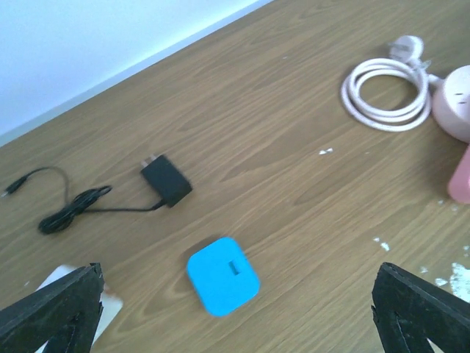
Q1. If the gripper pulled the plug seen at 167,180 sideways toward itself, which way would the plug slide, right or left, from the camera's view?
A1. Right

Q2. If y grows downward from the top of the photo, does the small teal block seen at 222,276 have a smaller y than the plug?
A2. No

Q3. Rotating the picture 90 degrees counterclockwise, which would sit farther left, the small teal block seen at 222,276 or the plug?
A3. The plug

